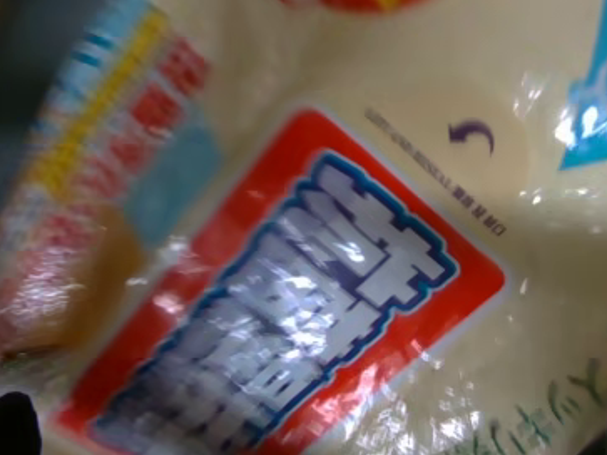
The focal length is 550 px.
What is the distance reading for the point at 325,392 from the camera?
108mm

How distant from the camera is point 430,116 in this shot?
3.64 inches

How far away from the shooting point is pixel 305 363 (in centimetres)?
10.7

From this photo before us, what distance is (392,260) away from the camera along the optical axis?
0.327ft

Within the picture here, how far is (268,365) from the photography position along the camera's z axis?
0.108 metres

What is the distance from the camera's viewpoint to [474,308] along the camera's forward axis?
101mm

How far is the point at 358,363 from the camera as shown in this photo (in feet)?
0.348
